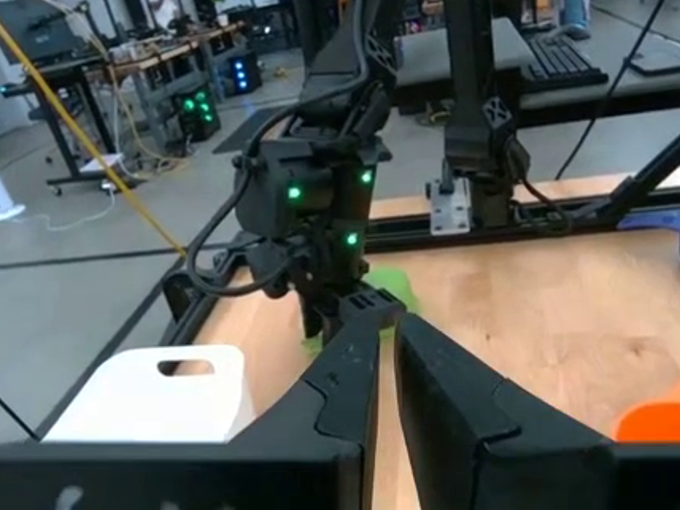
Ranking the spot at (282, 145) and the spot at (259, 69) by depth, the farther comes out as the spot at (259, 69).
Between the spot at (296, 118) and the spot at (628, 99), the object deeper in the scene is the spot at (628, 99).
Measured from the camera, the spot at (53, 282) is 2.8m away.
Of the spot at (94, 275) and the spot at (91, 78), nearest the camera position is the spot at (94, 275).
